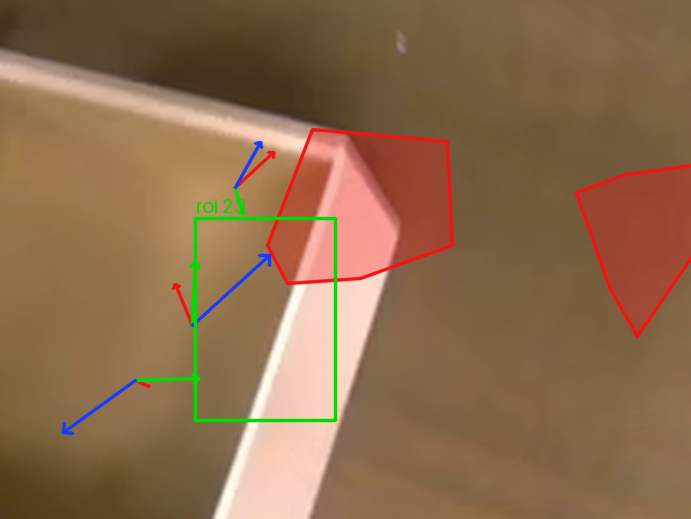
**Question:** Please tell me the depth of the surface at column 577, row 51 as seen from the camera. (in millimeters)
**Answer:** 439 millimeters.

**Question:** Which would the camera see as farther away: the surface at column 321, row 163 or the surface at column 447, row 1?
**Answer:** The surface at column 447, row 1.

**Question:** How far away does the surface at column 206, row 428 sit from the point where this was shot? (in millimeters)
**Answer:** 434 millimeters.

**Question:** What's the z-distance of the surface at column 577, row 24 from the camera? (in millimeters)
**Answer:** 443 millimeters.

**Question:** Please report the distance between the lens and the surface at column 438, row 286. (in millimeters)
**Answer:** 428 millimeters.

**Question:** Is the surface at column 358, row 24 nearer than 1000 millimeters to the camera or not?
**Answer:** Yes.

